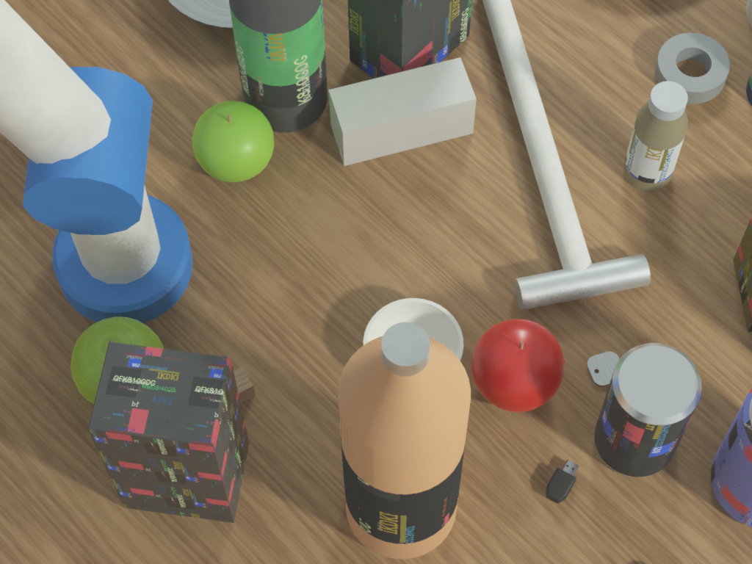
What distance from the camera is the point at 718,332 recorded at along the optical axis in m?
1.321

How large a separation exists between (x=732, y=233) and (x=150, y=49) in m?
0.549

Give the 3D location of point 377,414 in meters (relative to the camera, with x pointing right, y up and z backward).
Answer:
(0.001, -0.085, -1.014)

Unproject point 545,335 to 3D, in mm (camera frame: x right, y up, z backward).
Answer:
(134, -43, -1252)

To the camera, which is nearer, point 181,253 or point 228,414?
point 228,414

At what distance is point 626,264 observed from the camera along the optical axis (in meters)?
1.321

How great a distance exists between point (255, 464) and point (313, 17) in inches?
14.37

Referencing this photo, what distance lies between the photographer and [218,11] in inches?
57.53

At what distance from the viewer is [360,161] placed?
4.583 ft

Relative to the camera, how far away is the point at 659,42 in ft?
4.765

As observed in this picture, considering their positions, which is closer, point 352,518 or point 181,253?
point 352,518

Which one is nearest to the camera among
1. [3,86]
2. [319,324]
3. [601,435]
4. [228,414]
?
[3,86]

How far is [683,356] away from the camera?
1.179 meters

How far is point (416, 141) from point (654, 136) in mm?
213

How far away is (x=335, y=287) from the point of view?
4.403 feet

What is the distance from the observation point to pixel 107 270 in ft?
4.212

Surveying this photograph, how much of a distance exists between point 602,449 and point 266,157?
0.377 meters

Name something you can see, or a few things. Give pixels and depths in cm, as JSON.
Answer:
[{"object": "plug", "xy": [562, 482], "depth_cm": 125.0}, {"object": "block", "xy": [402, 111], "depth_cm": 135.4}]
